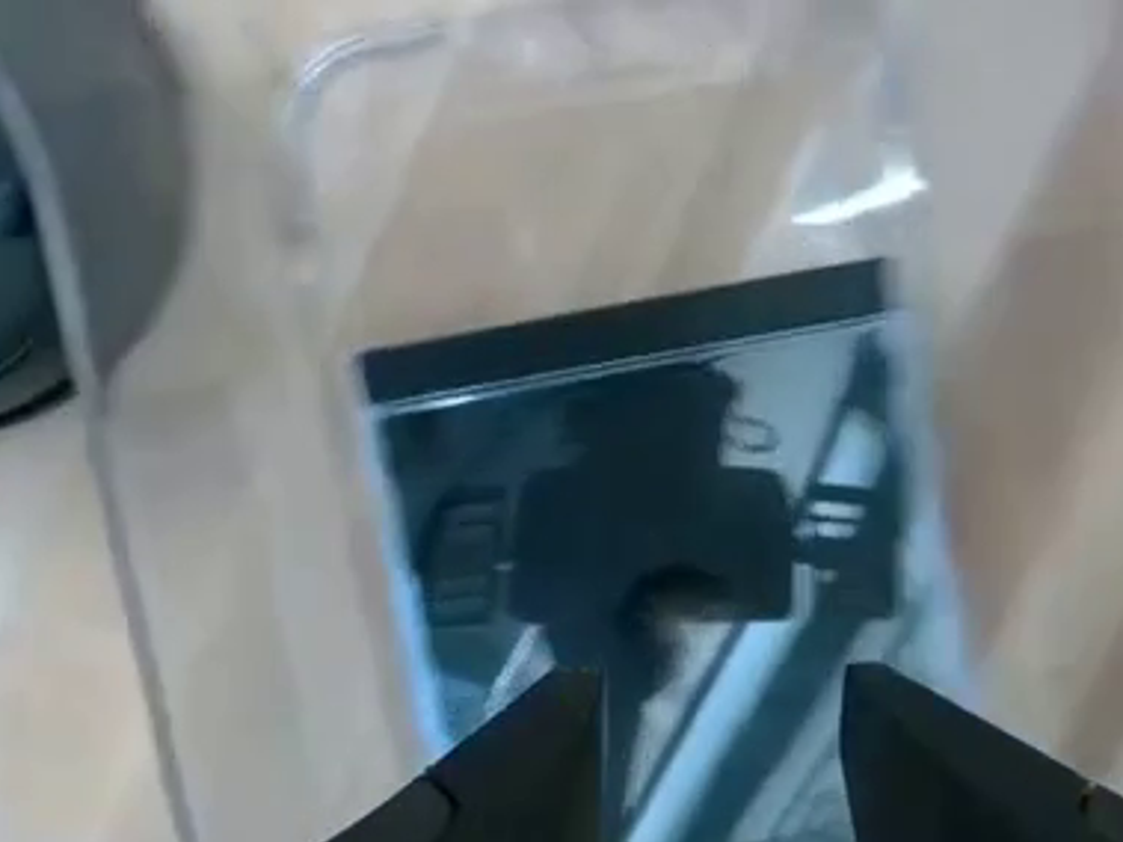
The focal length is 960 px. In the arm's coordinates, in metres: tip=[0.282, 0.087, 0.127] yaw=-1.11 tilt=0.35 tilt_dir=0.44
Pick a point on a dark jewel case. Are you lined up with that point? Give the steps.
Dark jewel case: at (647, 680)
Spot straight below the gripper: (696, 626)
Error right in the picture ≈ -0.012 m
Error up in the picture ≈ -0.013 m
Picture right, in the arm's axes = (cos(yaw), sin(yaw)) = (cos(-1.11), sin(-1.11)) = (0.445, -0.896)
Picture up, in the arm's axes = (-sin(yaw), cos(yaw)) = (0.896, 0.445)
Move = error right × picture right + error up × picture up = -0.012 × (0.445, -0.896) + (-0.013) × (0.896, 0.445) = (-0.017, 0.005) m
Goal = tip + move = (0.282, 0.087) + (-0.017, 0.005) = (0.265, 0.092) m
Distance to move = √((-0.017)² + 0.005²) = 0.018 m
Lined up (within 0.02 m)? 0.018 < 0.02, so yes
